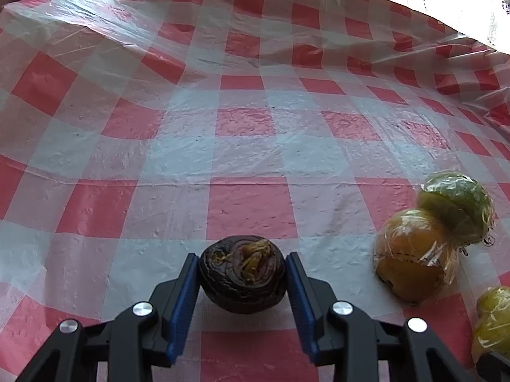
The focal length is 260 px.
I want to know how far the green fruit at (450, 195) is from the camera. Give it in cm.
11.3 cm
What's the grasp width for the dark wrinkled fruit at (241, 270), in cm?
3.7 cm
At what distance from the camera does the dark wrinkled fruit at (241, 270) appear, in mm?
106 mm
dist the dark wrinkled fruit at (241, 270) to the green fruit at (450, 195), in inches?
4.9 in
